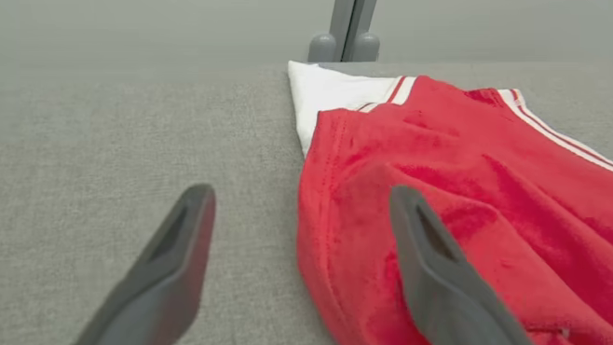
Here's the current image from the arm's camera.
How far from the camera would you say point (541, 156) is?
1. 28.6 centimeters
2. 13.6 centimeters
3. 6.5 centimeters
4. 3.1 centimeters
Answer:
1. 28.6 centimeters
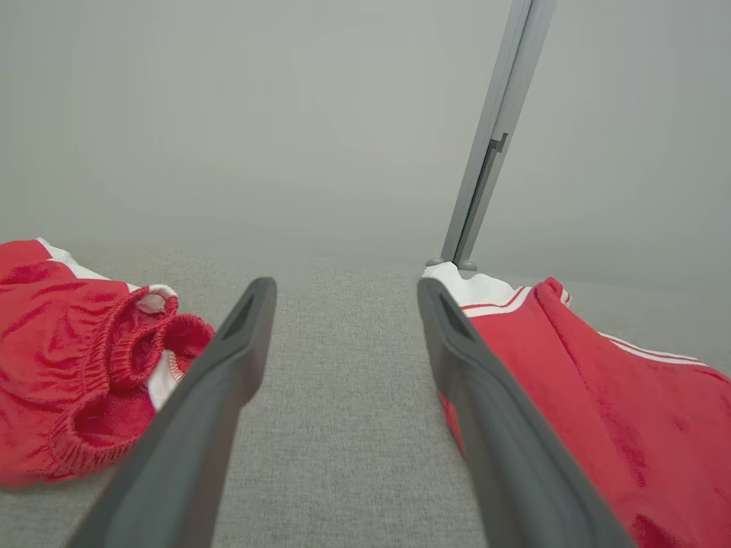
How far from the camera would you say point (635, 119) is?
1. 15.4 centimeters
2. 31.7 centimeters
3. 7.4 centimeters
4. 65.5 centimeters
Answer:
4. 65.5 centimeters
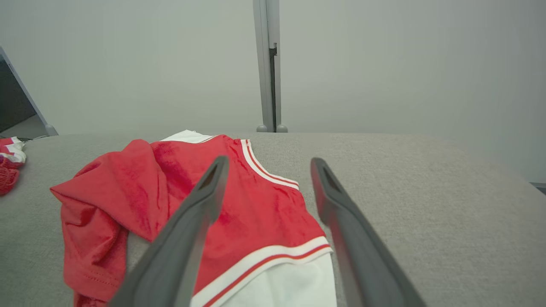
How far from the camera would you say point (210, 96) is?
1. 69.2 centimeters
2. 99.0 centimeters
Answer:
1. 69.2 centimeters
